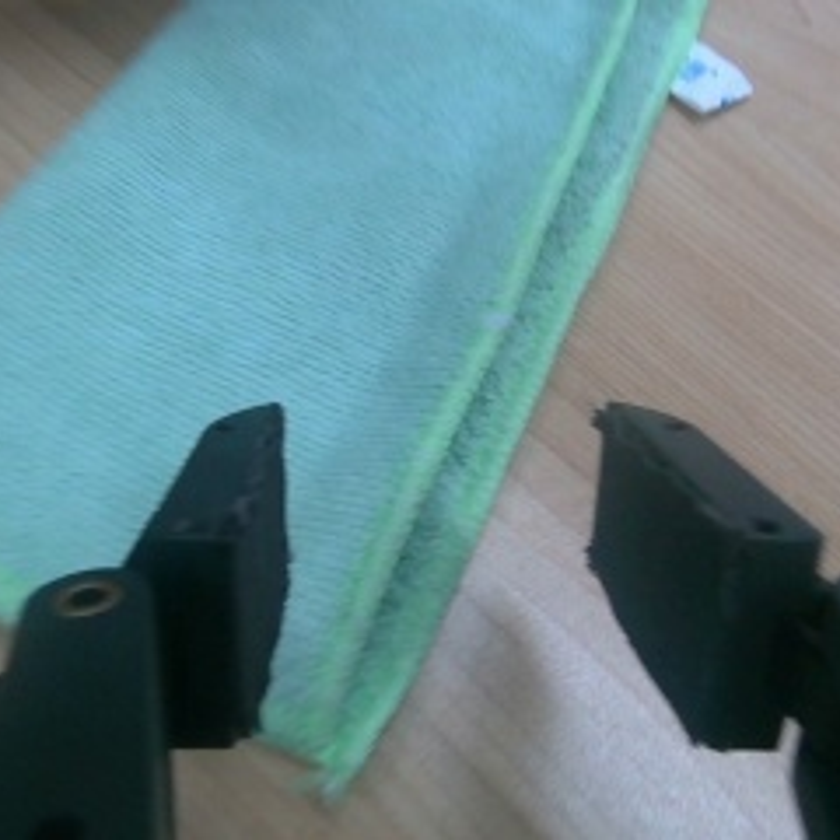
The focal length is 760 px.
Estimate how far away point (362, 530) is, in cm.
14.7
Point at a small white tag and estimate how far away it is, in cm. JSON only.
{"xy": [708, 85], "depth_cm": 20.6}
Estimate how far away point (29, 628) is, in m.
0.06
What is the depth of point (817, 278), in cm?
17.6
